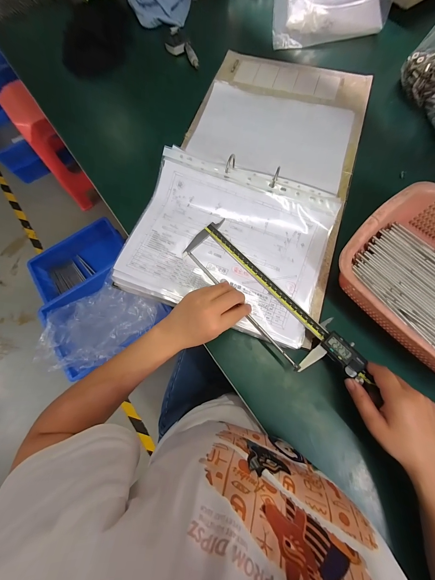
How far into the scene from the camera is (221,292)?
11.58 inches

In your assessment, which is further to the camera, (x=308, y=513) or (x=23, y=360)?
(x=23, y=360)

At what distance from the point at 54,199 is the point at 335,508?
1.795 meters

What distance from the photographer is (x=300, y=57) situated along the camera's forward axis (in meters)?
0.548

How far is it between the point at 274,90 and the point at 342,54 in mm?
261

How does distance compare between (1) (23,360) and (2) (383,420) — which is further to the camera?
(1) (23,360)

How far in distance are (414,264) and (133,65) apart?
0.751m

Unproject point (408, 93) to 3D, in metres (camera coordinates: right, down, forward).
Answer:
(0.392, -0.404, 0.463)

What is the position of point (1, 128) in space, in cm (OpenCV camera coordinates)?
(-112.8, -84.5, 117.9)

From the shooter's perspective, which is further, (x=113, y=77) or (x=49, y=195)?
(x=49, y=195)

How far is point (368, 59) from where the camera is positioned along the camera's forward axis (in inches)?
22.23

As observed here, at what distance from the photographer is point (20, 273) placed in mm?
1169

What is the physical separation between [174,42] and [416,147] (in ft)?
1.957

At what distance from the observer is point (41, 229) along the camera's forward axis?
1418 mm

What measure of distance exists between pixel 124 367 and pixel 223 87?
0.575 metres

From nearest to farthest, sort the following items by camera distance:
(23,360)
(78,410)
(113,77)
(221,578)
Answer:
(221,578) → (78,410) → (113,77) → (23,360)

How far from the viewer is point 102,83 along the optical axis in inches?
22.99

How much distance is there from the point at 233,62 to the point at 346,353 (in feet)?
2.160

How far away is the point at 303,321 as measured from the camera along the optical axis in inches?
12.87

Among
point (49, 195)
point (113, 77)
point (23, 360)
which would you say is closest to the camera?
point (113, 77)

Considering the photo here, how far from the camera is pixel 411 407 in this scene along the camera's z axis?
10.00 inches

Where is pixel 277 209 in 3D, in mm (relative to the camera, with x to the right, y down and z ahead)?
(99, -132, 372)

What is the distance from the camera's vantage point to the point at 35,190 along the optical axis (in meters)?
1.312
